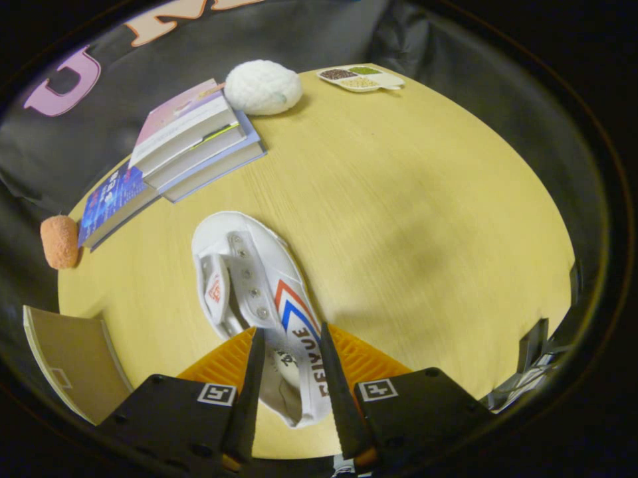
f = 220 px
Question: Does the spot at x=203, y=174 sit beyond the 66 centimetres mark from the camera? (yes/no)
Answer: no

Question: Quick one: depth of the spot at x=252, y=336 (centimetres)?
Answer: 12.0 centimetres

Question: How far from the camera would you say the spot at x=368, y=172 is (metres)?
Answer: 0.253 metres

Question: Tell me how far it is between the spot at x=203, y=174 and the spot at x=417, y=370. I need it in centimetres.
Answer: 37.1 centimetres

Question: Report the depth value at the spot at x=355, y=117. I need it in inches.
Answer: 12.2 inches

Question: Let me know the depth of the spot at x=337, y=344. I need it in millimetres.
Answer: 114 millimetres

